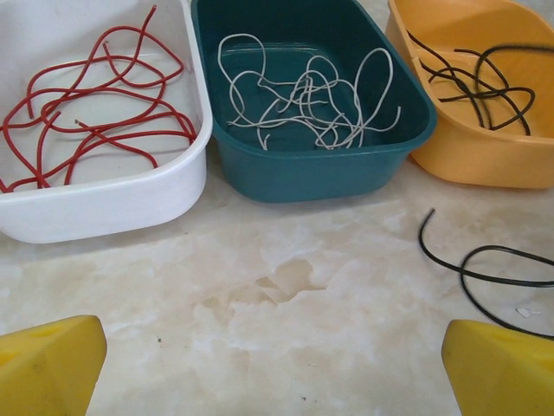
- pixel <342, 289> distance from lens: 8.9 inches
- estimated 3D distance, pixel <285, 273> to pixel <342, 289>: 1.5 inches
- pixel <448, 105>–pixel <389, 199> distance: 6.1 inches
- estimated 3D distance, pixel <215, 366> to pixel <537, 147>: 10.1 inches
